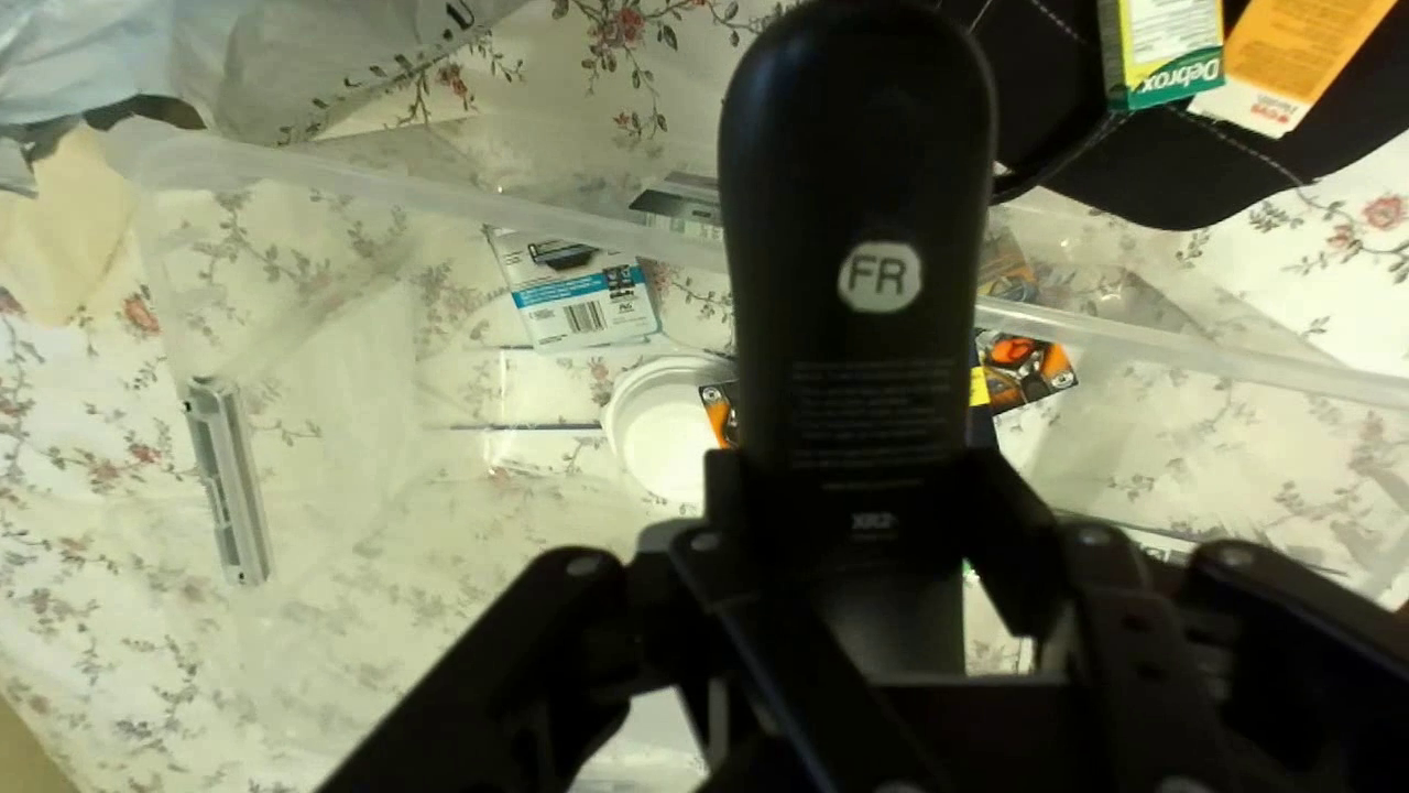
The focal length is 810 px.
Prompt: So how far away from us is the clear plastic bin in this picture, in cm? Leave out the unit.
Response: 72.7

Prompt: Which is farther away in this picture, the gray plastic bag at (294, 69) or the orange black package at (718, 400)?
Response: orange black package

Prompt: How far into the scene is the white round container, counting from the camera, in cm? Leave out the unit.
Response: 62.7

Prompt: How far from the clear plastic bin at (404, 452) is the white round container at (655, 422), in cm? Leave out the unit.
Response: 25.5

